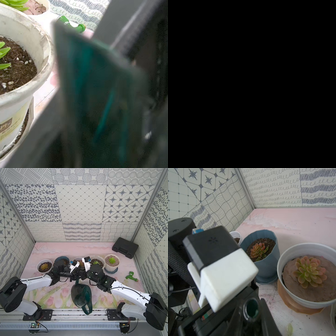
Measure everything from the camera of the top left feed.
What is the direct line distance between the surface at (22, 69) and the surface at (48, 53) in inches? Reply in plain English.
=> roughly 1.6 in
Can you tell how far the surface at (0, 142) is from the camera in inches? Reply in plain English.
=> I'd estimate 8.8 in.
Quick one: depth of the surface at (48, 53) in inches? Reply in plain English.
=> Close to 8.1 in.
